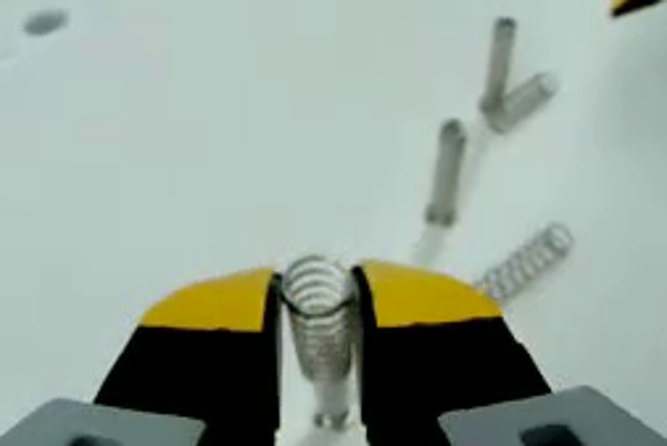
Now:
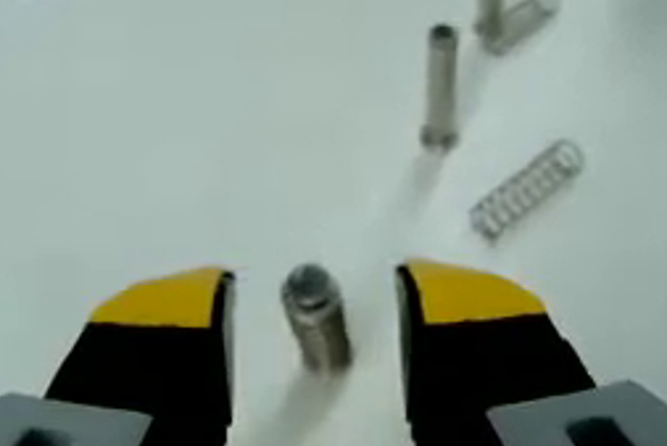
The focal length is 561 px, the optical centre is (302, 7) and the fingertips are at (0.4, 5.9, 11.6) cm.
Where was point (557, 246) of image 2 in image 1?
[546, 322]
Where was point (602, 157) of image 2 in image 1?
[591, 238]
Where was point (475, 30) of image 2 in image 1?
[481, 109]
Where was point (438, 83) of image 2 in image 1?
[446, 171]
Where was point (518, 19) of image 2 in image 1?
[520, 99]
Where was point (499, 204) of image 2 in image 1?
[494, 282]
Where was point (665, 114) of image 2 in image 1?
[652, 196]
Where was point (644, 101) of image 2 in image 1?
[633, 182]
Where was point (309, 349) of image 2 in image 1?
[321, 401]
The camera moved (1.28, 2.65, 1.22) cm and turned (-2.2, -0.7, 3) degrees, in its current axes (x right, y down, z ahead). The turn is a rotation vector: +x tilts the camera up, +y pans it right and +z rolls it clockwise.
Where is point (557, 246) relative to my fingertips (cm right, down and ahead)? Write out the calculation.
In image 1: (546, 322)
Lens distortion: too large to triangulate
Depth ~ 18.1 cm
Right of the camera ~ 9.6 cm
Down from the camera ~ 8.9 cm
From the fingertips = (right, down, depth) - fingertips = (9.6, 8.9, 18.1) - (0.4, 5.9, 11.6) = (9.2, 3.0, 6.5) cm
Between the fingers? no
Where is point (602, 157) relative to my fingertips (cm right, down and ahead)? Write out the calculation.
In image 1: (591, 238)
Lens distortion: too large to triangulate
Depth ~ 21.1 cm
Right of the camera ~ 12.9 cm
Down from the camera ~ 6.4 cm
From the fingertips = (right, down, depth) - fingertips = (12.9, 6.4, 21.1) - (0.4, 5.9, 11.6) = (12.5, 0.5, 9.5) cm
Between the fingers? no
